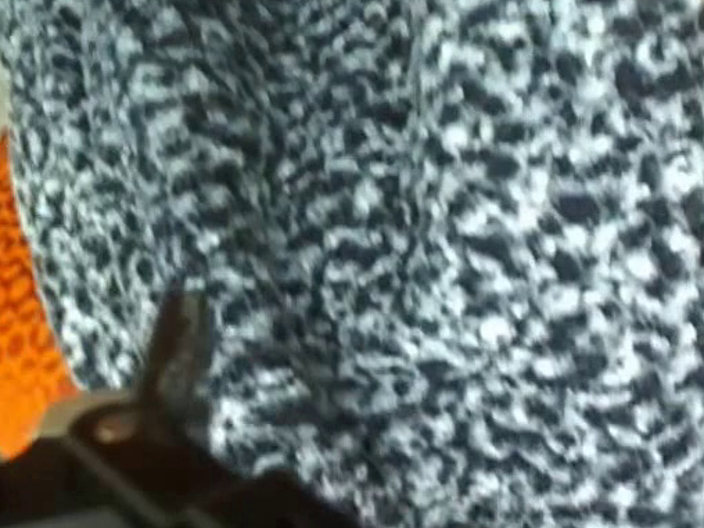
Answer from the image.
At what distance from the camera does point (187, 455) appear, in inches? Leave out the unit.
4.4
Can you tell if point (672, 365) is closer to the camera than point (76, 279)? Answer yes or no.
Yes.
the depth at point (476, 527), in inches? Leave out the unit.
12.8
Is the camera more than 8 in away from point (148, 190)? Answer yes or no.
Yes.
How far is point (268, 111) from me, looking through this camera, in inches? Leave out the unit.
13.1
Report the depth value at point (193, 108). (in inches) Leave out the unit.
12.4
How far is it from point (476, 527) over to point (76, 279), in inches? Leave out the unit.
6.8
